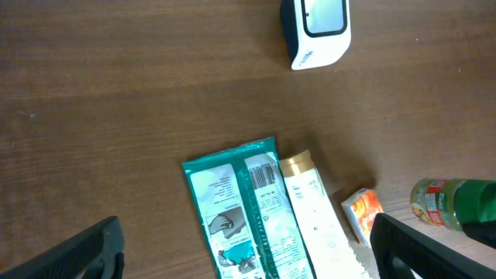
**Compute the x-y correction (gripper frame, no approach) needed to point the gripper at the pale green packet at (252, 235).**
Right 0.004 m, down 0.204 m

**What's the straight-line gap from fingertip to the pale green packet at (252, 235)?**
Around 0.276 m

